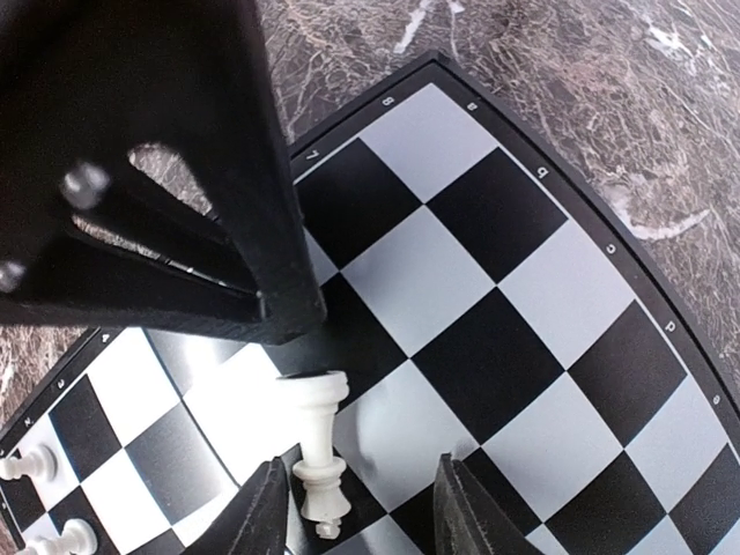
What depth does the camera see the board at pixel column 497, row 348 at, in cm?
roughly 10.2 cm
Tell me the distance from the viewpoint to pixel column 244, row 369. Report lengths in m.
roughly 0.111 m
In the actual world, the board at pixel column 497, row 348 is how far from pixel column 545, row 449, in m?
roughly 0.032 m
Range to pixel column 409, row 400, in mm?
roughly 103 mm
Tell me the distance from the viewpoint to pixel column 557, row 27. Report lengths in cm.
roughly 14.1 cm
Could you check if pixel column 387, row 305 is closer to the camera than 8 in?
yes
